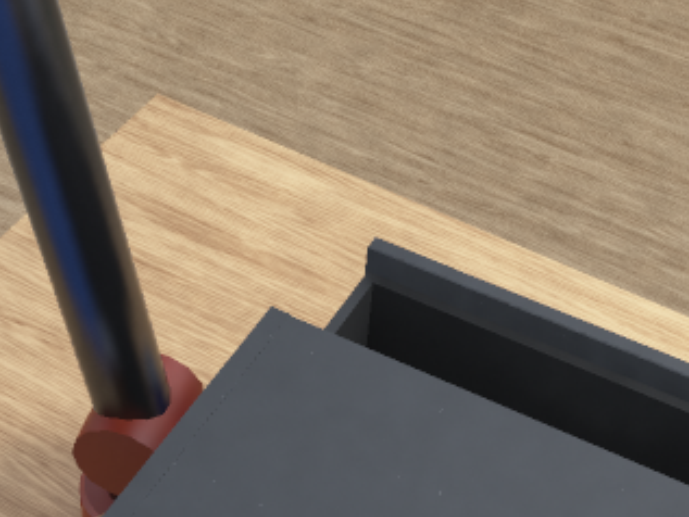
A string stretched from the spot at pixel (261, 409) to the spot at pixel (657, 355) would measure 10.0 inches.
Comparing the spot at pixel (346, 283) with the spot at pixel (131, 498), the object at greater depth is the spot at pixel (346, 283).
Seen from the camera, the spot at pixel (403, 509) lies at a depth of 35.3 inches.
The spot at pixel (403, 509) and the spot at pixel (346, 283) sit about 20.9 inches from each other.
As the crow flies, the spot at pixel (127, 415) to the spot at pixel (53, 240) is 6.4 inches.
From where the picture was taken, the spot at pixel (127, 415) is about 43.7 inches away.
